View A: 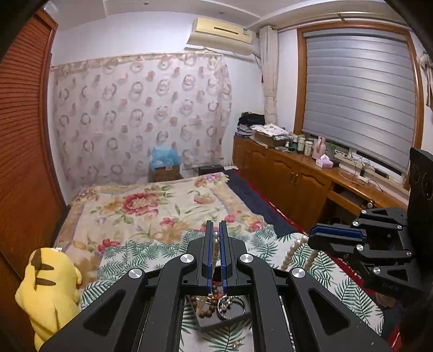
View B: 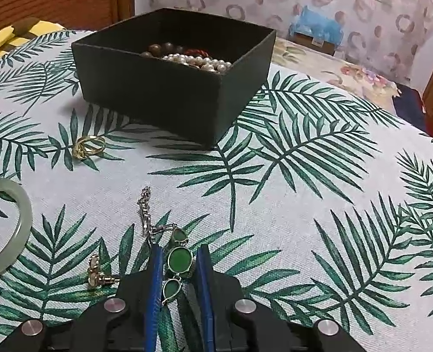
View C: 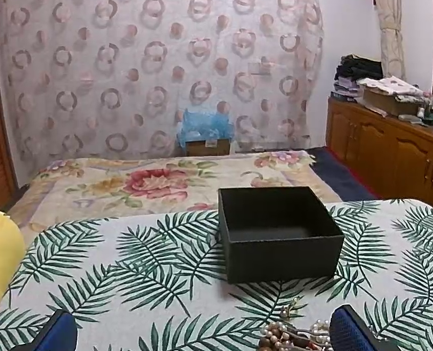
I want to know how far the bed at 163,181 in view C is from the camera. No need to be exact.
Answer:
131 centimeters.
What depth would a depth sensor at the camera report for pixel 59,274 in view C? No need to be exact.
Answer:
It's roughly 33 centimeters from the lens.
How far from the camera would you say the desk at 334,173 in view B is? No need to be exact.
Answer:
18 centimeters or so.
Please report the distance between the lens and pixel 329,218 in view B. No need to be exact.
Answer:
Estimated at 16 centimeters.
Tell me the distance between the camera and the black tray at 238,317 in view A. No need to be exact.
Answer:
Maybe 23 centimeters.
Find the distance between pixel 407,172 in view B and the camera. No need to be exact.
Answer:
I'd say 20 centimeters.
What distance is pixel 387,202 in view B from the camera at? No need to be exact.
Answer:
Its depth is about 17 centimeters.
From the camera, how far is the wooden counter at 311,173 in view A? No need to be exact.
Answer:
129 centimeters or so.
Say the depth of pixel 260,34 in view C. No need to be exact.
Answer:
Pixel 260,34 in view C sits about 208 centimeters away.
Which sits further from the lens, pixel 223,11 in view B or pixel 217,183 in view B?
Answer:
Pixel 223,11 in view B, by depth.
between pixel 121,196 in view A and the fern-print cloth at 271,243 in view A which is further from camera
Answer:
It would be pixel 121,196 in view A.
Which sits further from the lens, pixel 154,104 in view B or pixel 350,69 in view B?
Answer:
The farther one is pixel 350,69 in view B.
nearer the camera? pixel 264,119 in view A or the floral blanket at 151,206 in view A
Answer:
Pretty sure it's the floral blanket at 151,206 in view A.
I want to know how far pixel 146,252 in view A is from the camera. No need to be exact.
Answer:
It's 67 centimeters away.
